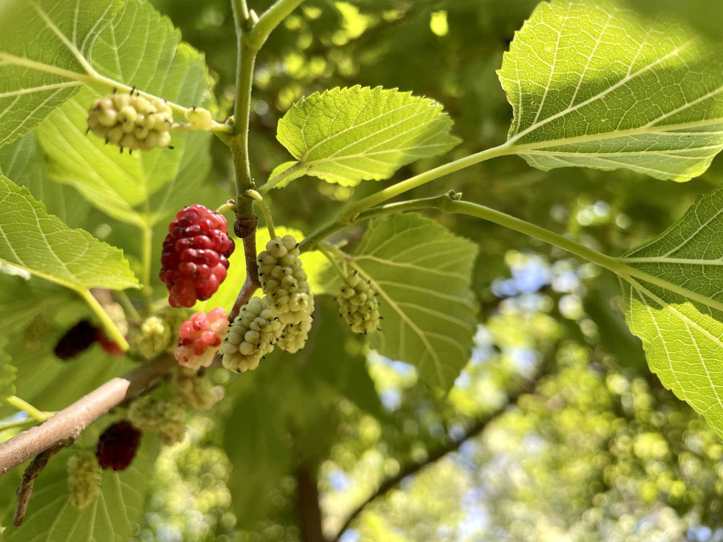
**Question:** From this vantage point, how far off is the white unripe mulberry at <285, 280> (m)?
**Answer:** 0.150

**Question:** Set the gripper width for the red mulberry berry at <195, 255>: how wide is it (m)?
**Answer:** 0.013

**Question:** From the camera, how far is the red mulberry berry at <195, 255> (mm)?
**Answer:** 158

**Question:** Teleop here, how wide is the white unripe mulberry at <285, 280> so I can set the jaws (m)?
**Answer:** 0.009

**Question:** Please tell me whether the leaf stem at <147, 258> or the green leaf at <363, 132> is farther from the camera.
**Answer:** leaf stem

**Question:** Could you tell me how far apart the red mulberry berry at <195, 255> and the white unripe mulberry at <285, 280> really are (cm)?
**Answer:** 2.1

